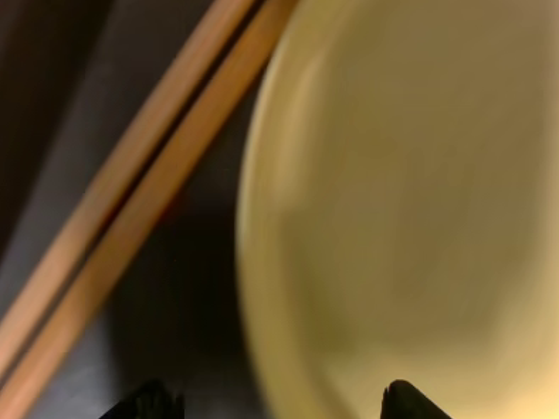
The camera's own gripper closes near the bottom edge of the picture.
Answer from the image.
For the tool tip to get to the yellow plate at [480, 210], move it 5.5 cm to the right, 2.8 cm up and 3.9 cm forward.
